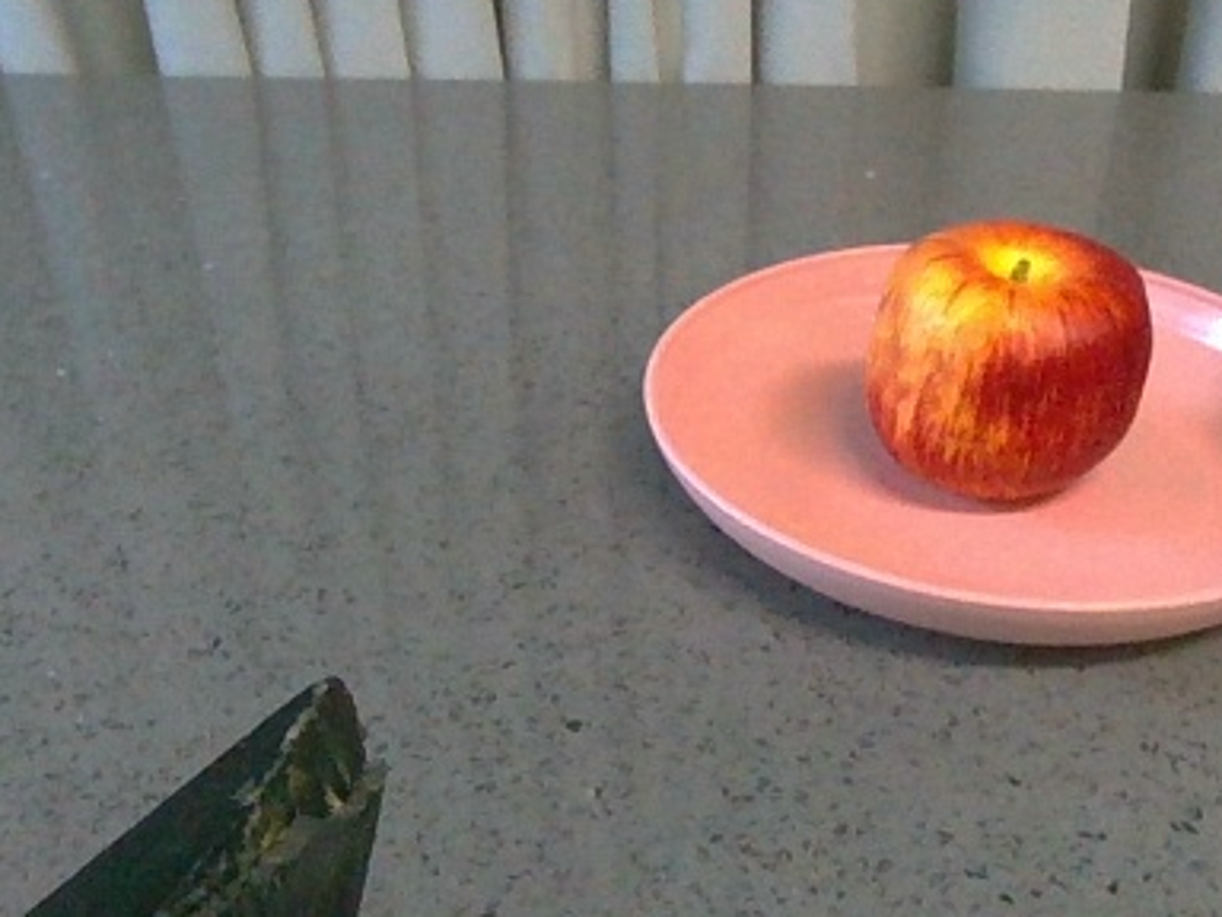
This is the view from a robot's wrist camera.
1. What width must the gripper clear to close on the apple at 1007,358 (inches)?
That'd be about 2.7 inches.
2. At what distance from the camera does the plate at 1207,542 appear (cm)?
Roughly 31.9 centimetres from the viewpoint.
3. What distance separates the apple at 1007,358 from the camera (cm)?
About 29.3 centimetres from the camera.
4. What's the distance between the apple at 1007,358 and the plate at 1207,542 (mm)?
Approximately 76 millimetres.
